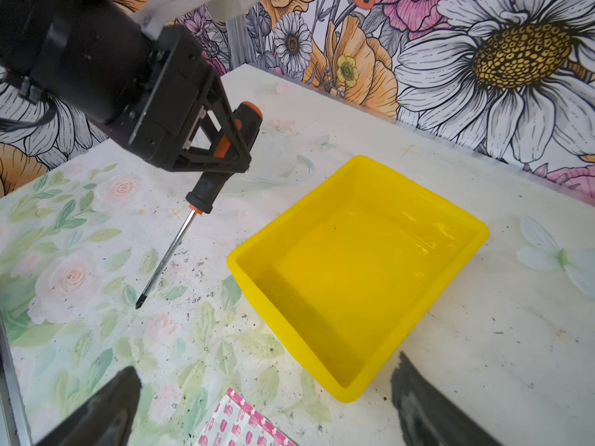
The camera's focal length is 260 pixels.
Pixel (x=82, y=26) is 29 centimeters above the table.
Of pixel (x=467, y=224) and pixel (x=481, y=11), pixel (x=467, y=224) is lower.
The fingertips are 22 centimeters off the table.
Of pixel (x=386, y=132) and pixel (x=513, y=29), pixel (x=513, y=29) is higher.
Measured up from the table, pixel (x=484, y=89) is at 8 centimeters.
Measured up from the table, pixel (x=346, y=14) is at 13 centimeters.
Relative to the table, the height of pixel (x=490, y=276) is 0 centimeters.
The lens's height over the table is 32 centimeters.
